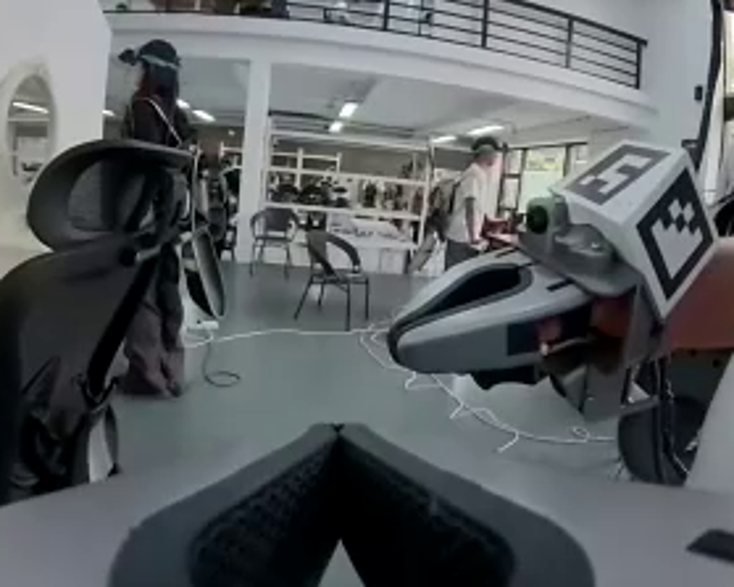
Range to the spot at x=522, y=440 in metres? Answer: The photo places the spot at x=522, y=440 at a depth of 1.8 m.
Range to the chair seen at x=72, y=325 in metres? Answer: The photo places the chair seen at x=72, y=325 at a depth of 0.5 m.
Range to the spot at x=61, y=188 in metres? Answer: The photo places the spot at x=61, y=188 at a depth of 0.4 m.
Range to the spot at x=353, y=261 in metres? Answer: The photo places the spot at x=353, y=261 at a depth of 3.3 m.
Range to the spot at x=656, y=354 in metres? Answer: The photo places the spot at x=656, y=354 at a depth of 0.2 m.
